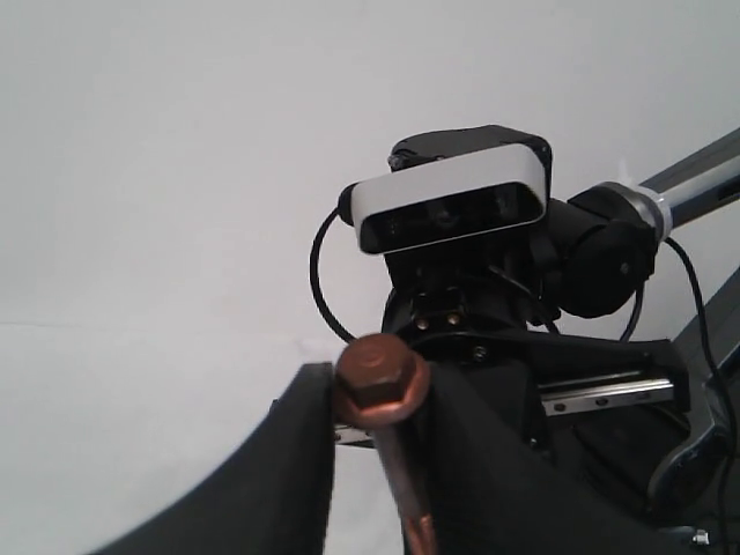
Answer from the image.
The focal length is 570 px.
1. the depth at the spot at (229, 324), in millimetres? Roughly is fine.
About 728 mm.
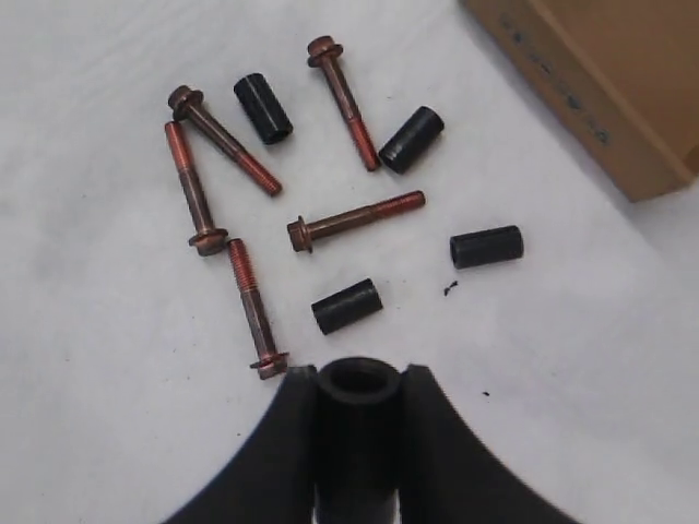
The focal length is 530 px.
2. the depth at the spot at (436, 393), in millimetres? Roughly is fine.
About 100 mm.
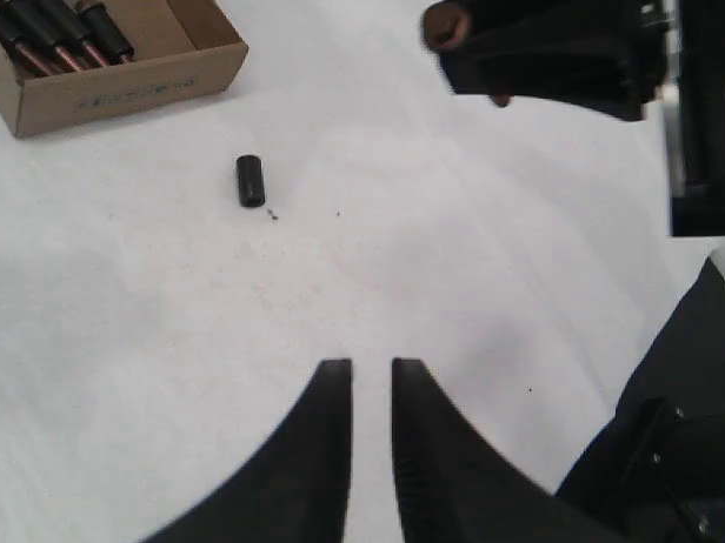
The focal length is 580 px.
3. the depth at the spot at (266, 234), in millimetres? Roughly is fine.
About 406 mm.
